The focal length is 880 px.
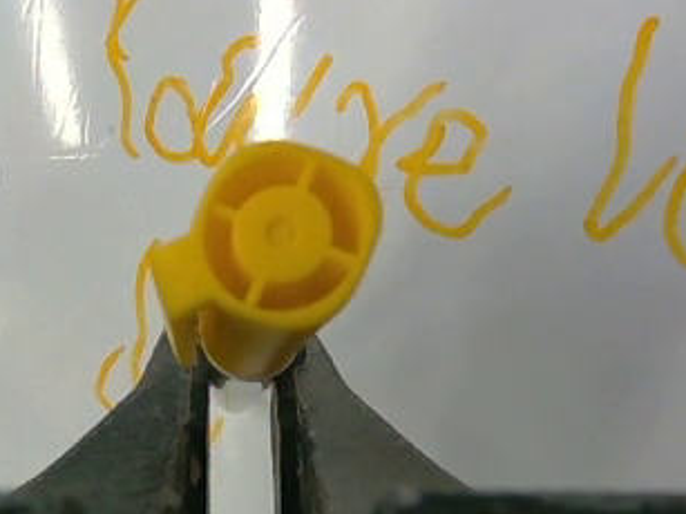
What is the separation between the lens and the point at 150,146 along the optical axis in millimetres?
210

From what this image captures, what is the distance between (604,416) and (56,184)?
143 mm

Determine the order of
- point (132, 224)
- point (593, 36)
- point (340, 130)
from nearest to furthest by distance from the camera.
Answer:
point (593, 36)
point (340, 130)
point (132, 224)

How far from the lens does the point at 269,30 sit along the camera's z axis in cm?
19.3

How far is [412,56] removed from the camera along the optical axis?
7.28 inches

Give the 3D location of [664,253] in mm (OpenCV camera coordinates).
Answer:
(64, -1, 181)

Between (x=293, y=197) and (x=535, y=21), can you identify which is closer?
(x=293, y=197)

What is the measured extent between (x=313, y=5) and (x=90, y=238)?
8.5 cm

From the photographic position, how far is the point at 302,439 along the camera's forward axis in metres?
0.095

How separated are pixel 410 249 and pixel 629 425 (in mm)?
59

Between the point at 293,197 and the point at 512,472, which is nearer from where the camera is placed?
the point at 293,197

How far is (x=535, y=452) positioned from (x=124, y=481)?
13.8cm

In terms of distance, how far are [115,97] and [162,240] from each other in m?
0.037

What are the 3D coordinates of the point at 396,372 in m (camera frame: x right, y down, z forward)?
(0.012, 0.027, 0.206)

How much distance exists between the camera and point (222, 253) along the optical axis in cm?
7.2

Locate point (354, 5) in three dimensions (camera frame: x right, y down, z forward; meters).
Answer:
(0.002, -0.053, 0.185)

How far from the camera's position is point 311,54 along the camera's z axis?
0.191 metres

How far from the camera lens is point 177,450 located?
90mm

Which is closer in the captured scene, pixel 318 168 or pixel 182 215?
pixel 318 168

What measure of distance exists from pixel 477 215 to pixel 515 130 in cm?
2.0

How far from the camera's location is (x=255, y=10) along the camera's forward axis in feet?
0.631

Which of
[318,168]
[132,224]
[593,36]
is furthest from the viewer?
[132,224]

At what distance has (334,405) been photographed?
0.105 m
